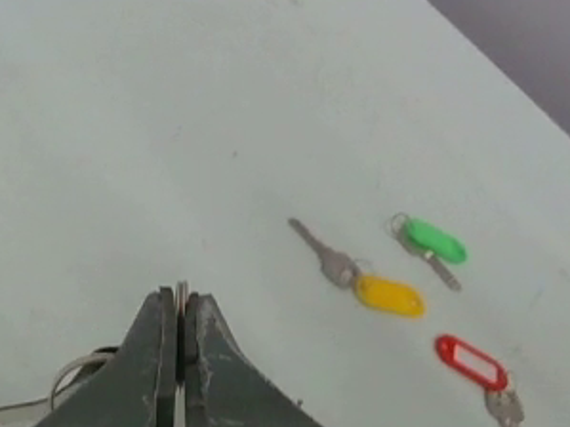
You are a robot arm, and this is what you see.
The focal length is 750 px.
The distance from the camera to the yellow key at (x=391, y=298) comes out to 45.6 cm.
The distance from the camera to pixel (x=382, y=365) comes out to 42.5 cm.
The distance from the camera to pixel (x=382, y=384) comes out to 41.6 cm.
The distance from the camera to pixel (x=418, y=101) comes out to 61.2 cm.
The distance from the camera to pixel (x=254, y=16) comes out to 57.3 cm.
The distance from the camera to pixel (x=14, y=60) comes out to 42.3 cm.
